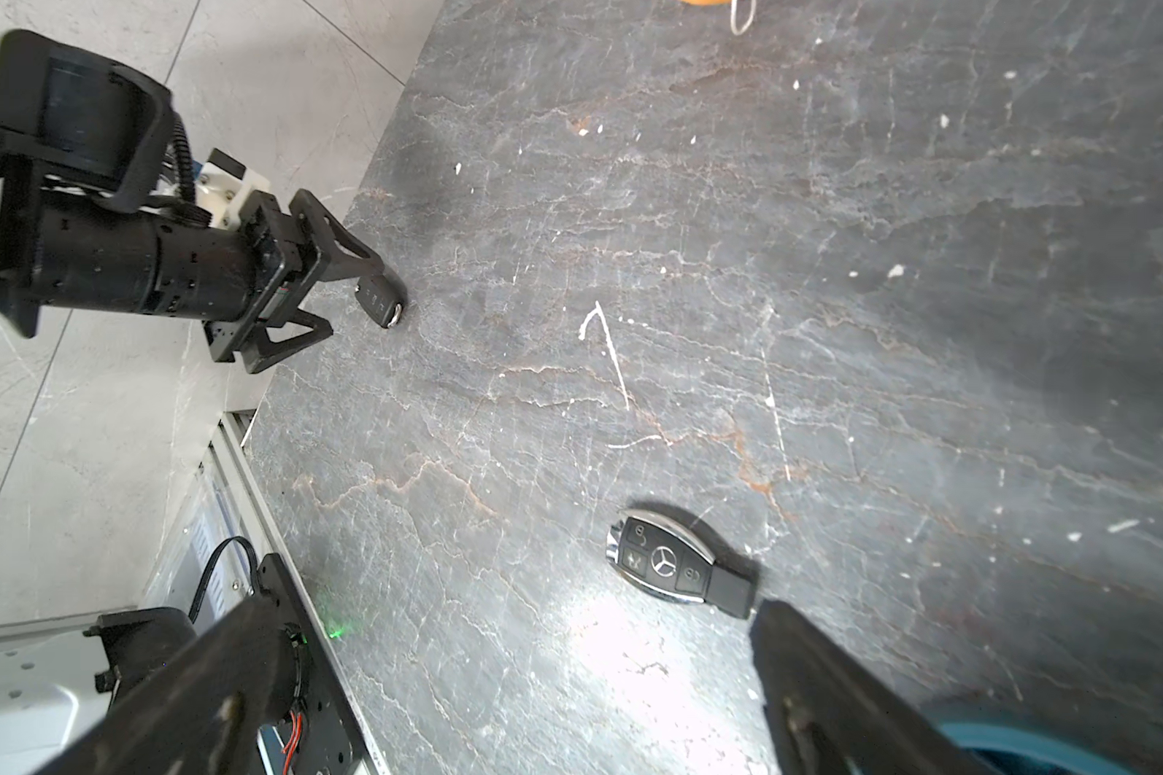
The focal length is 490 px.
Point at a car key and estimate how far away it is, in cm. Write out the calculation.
Location: (656, 553)
Endpoints: (664, 598), (699, 538)
Apparent size = √((699 − 664)² + (598 − 538)²) = 69 px
Actual size ≈ 3.2 cm
Distance from the camera = focal length × actual size ÷ apparent size = 490 × 3.2 ÷ 69 = 22.7 cm
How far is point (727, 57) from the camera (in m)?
0.30
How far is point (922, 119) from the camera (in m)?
0.23
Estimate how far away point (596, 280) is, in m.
0.33
